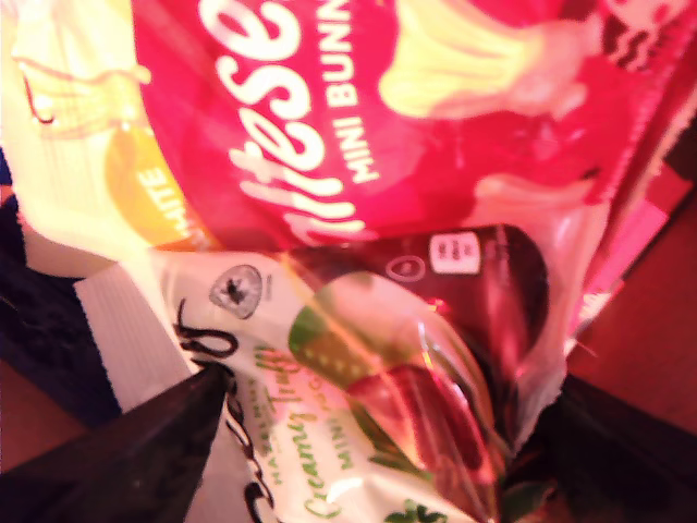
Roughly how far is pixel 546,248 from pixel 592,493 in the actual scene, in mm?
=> 50 mm
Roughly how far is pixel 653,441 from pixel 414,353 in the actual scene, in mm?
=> 44 mm
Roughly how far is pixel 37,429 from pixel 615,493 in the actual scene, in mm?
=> 147 mm
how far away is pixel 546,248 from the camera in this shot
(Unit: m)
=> 0.103 m
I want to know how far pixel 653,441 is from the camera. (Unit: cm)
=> 8.6 cm
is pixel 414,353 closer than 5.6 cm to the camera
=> Nope
